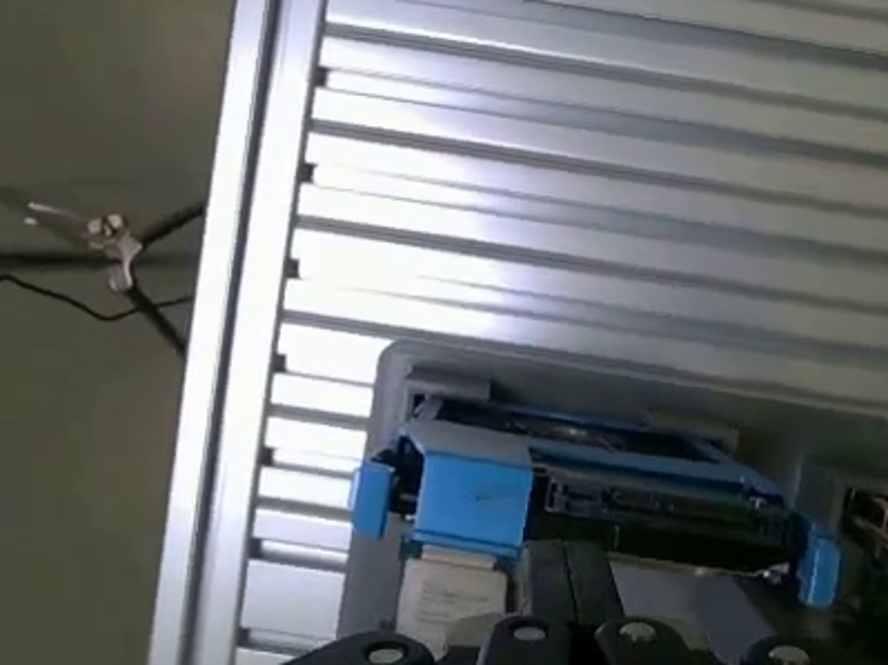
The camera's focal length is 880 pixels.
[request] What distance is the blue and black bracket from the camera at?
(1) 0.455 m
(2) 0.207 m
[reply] (2)
